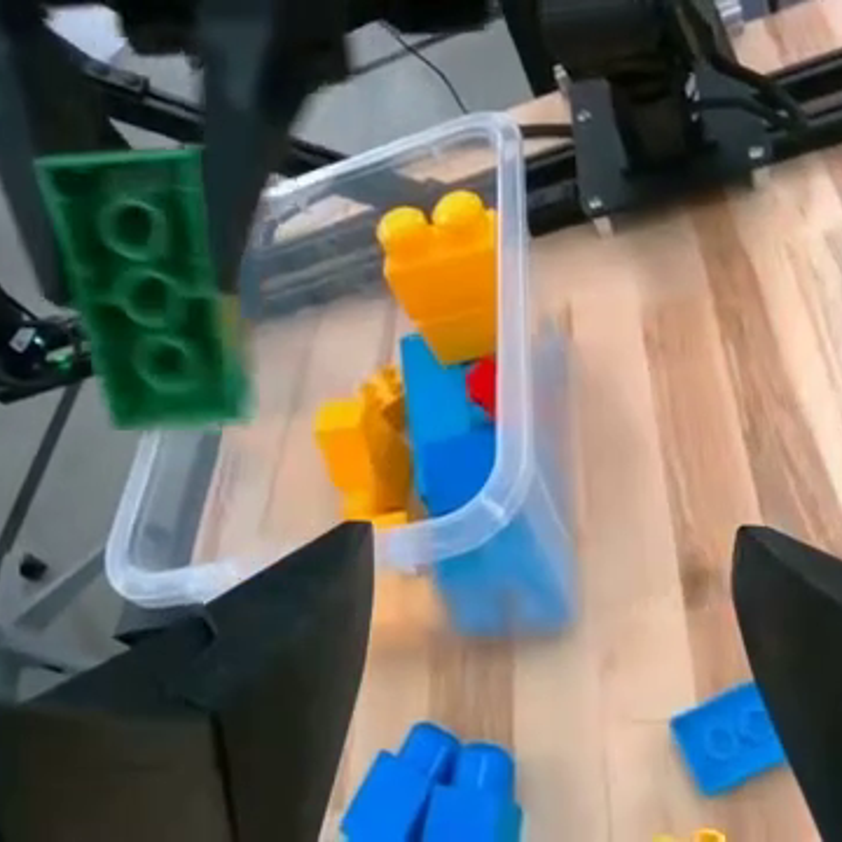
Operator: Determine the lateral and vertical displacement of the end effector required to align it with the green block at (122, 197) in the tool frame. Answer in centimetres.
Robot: 8.9cm left / 4.4cm up
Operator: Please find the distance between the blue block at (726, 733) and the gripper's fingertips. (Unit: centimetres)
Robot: 25.2cm
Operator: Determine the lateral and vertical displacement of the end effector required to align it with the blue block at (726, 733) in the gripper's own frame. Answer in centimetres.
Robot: 9.0cm right / 17.6cm down
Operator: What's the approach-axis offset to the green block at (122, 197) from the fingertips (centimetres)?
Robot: 7.4cm
